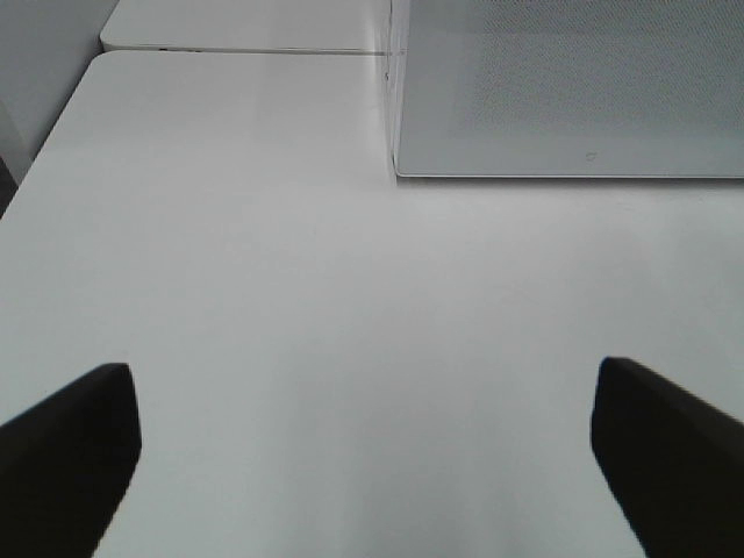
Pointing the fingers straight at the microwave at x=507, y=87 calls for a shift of 4in right and 1in up.
